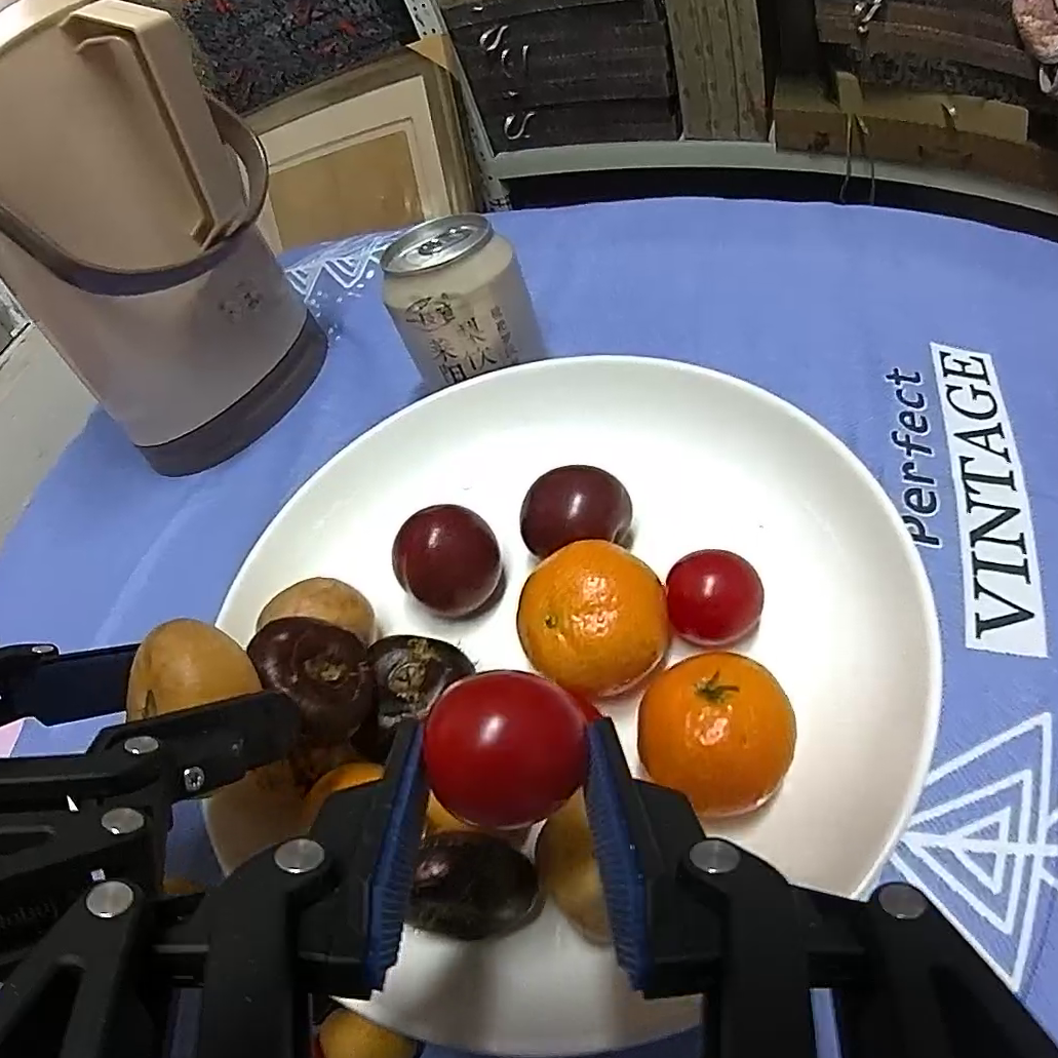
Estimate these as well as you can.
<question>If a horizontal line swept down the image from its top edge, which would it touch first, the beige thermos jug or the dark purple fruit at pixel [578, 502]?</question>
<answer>the beige thermos jug</answer>
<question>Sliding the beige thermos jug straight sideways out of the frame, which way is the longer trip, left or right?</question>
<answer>right</answer>
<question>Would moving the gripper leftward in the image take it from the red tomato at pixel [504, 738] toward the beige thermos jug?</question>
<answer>yes</answer>
